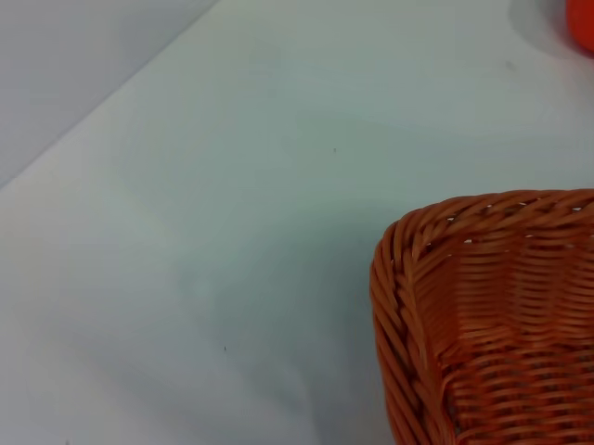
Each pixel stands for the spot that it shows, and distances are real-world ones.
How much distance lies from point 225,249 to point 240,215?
2.5cm

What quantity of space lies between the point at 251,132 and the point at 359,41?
11.5cm

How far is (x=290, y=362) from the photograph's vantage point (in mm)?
283

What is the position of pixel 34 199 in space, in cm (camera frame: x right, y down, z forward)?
(-14.9, -1.5, 33.3)

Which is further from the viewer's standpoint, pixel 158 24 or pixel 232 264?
pixel 158 24

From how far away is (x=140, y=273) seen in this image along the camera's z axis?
30.7 centimetres

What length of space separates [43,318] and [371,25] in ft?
0.980

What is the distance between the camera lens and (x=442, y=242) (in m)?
0.242

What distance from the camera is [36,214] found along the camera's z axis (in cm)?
32.7

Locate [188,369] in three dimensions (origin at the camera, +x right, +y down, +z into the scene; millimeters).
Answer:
(-50, 71, 277)

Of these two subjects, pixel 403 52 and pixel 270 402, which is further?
pixel 403 52

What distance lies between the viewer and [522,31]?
418 millimetres

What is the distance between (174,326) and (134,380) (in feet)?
0.104

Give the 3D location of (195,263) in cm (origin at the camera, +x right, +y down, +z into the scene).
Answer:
(-5.2, 2.1, 31.0)

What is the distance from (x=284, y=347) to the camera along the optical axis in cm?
28.8

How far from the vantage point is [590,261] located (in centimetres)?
25.6

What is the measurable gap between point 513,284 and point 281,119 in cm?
18.2

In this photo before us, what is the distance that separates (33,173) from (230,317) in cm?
15.4

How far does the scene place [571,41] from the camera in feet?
1.350

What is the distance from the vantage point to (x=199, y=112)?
0.372 m

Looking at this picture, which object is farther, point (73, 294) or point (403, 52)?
point (403, 52)
